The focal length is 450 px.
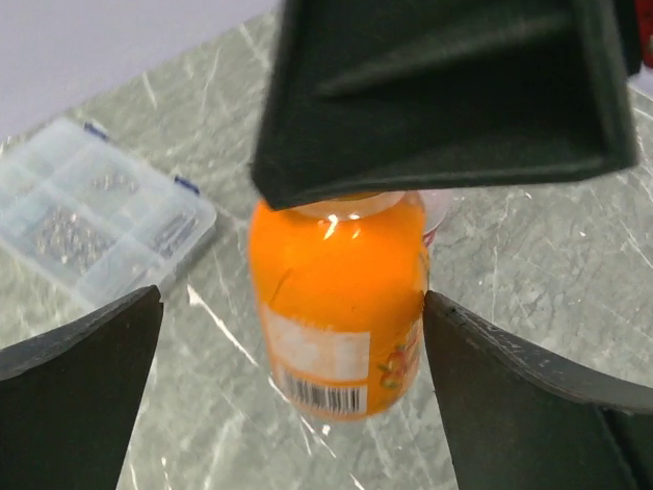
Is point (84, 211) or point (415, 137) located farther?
point (84, 211)

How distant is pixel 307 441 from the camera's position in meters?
0.35

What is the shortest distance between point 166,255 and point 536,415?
1.160 feet

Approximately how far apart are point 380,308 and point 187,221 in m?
0.31

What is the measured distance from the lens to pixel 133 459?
337 mm

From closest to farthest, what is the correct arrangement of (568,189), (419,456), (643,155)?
1. (419,456)
2. (568,189)
3. (643,155)

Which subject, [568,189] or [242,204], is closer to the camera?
[242,204]

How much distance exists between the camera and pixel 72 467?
9.2cm

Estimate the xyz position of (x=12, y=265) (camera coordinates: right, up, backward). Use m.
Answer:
(-0.293, -0.019, -0.405)

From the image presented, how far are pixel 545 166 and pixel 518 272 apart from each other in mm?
408

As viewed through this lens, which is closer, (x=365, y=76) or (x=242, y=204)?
(x=365, y=76)

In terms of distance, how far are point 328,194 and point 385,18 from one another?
42mm

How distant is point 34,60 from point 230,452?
1.412 feet

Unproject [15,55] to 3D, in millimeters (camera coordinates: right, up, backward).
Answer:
(-311, 189, -433)

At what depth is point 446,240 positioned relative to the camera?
460 mm

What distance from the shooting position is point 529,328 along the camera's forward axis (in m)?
0.42

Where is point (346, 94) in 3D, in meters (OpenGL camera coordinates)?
(0.004, 0.030, -0.090)

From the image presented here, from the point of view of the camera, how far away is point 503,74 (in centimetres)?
7.6

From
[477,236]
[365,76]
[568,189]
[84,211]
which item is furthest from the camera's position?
[568,189]

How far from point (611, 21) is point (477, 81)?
0.02m

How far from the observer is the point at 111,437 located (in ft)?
0.36

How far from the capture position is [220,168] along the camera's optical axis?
1.578ft

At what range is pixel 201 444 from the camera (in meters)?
0.35
